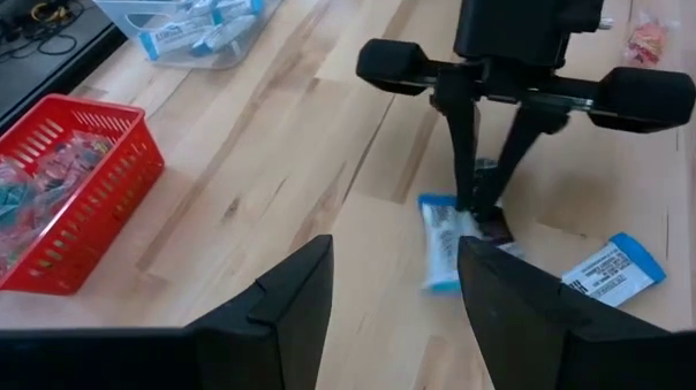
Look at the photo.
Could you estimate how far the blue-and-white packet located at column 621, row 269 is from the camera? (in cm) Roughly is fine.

21

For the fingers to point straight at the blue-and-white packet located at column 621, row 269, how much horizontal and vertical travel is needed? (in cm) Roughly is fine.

right by 14 / down by 6

